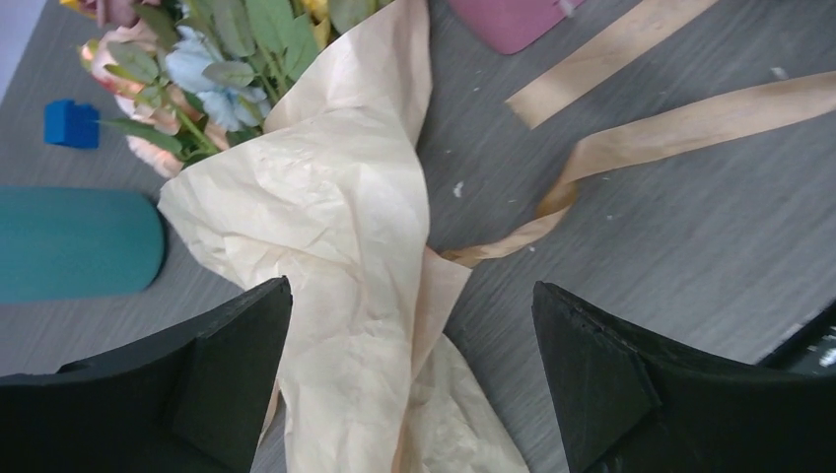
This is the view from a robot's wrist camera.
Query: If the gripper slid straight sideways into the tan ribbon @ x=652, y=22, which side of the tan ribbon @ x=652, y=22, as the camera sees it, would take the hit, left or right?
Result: left
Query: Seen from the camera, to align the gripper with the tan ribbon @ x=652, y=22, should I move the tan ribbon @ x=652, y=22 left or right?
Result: left
